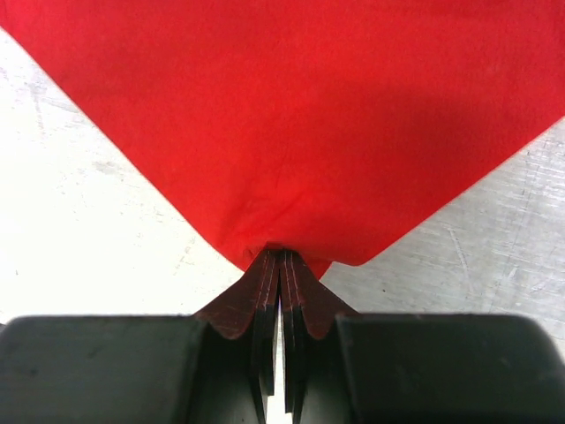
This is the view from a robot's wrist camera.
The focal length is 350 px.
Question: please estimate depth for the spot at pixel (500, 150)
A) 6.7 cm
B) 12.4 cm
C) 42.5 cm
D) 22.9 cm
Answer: B

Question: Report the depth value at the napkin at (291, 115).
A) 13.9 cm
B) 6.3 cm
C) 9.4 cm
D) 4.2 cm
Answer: A

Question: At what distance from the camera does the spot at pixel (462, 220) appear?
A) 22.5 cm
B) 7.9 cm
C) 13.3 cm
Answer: C

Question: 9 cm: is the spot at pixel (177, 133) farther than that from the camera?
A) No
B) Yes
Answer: B

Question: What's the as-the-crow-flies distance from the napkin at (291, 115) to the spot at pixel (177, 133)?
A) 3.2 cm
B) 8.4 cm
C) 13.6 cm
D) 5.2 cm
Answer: D

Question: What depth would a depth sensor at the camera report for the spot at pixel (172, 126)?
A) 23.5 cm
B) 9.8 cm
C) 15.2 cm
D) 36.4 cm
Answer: C

